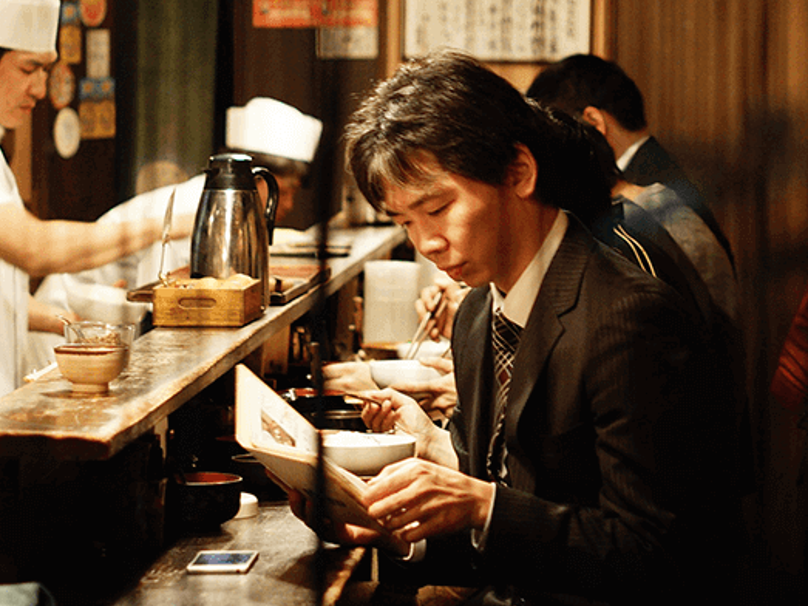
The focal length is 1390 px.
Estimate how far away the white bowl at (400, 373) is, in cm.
357.8
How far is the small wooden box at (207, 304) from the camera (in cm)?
318.6
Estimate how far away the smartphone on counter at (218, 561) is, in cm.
245.7
